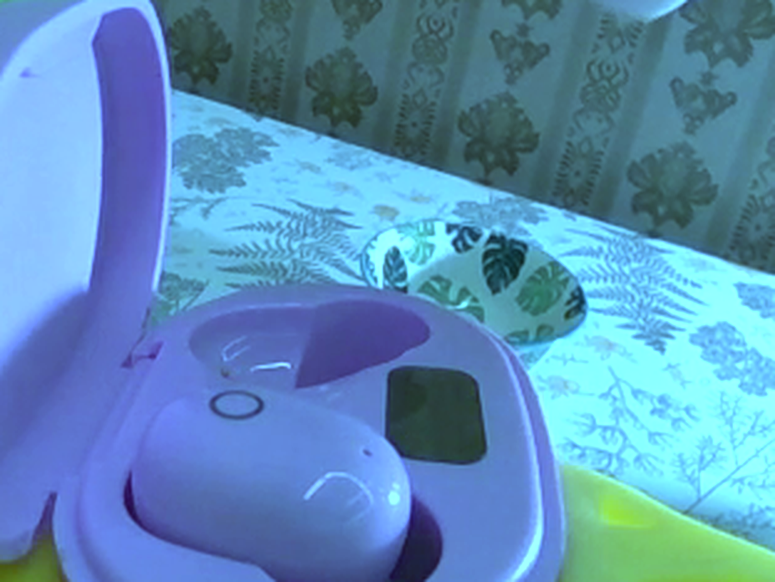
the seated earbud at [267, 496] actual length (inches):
0.8
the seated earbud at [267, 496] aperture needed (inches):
0.5
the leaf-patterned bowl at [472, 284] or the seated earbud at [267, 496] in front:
seated earbud
